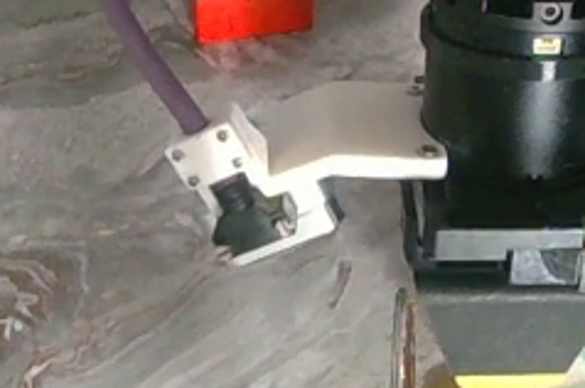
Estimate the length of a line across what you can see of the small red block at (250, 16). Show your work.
Actual size ~ 6.1 cm
Endpoints: (193, 19), (313, 14)
Size in pixels = sqrt((313 - 193)**2 + (19 - 14)**2) = 120 px
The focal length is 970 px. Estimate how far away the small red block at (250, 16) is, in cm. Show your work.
Distance = focal length * actual size / size in pixels = 970 * 6.1 / 120 = 49.3 cm
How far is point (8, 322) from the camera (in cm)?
35.2
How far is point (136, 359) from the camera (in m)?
0.344
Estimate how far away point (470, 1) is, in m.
0.251
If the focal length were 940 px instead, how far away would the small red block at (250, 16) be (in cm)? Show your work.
Distance = focal length * actual size / size in pixels = 940 * 6.1 / 120 = 47.8 cm
